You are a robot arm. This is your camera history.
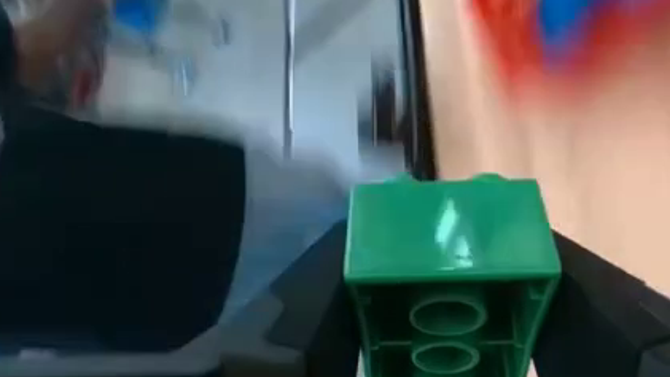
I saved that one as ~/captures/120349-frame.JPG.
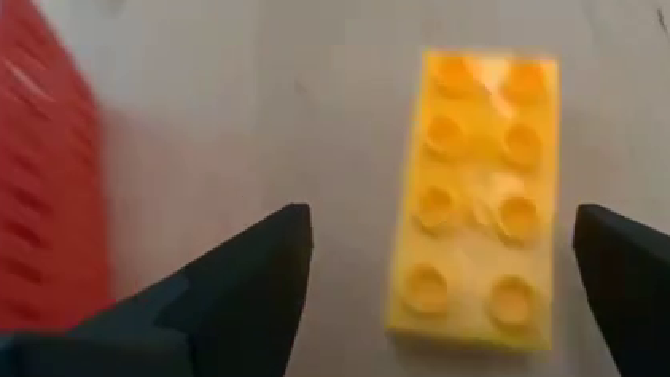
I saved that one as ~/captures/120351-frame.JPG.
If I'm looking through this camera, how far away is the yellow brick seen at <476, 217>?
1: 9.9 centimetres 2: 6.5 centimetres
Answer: 1
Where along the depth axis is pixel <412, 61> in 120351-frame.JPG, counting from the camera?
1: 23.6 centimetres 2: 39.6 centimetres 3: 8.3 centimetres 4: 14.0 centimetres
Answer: 4
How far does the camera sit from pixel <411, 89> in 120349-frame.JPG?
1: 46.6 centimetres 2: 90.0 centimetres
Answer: 1
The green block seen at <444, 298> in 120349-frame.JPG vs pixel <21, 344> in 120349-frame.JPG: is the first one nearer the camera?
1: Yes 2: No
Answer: 1
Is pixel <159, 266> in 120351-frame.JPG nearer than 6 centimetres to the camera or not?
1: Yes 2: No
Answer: 2
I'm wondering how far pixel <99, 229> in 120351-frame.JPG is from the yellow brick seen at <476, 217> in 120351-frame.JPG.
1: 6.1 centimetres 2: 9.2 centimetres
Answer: 2
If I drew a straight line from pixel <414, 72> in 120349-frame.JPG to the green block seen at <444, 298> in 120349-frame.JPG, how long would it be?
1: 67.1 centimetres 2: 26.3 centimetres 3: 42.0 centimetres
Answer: 3
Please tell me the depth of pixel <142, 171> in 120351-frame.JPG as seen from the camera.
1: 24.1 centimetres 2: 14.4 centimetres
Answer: 2
